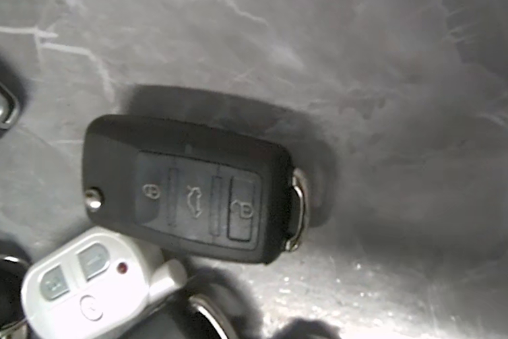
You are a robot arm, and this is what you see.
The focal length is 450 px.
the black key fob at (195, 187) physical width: 3 cm.
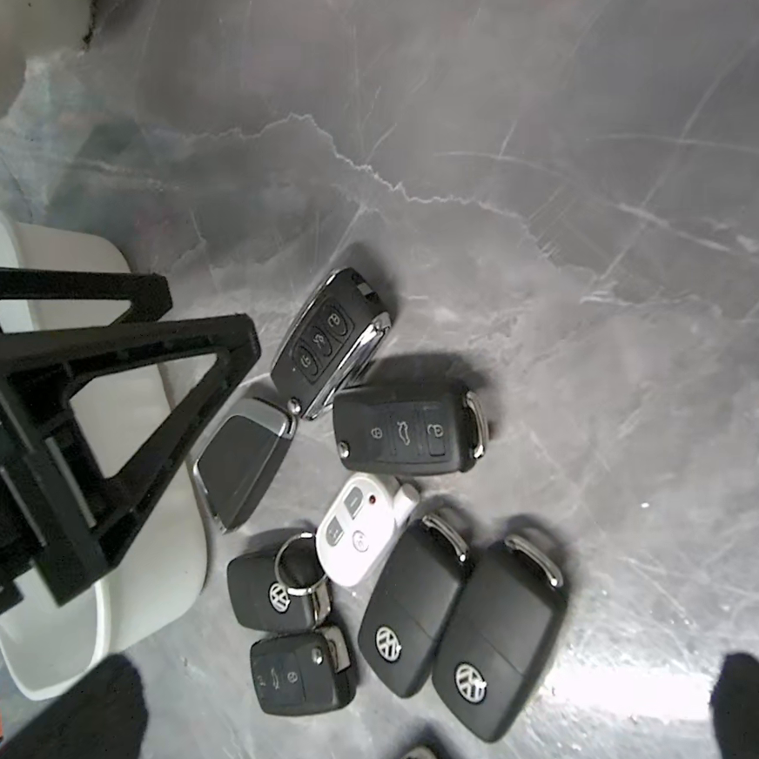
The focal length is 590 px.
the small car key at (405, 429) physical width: 3 cm.
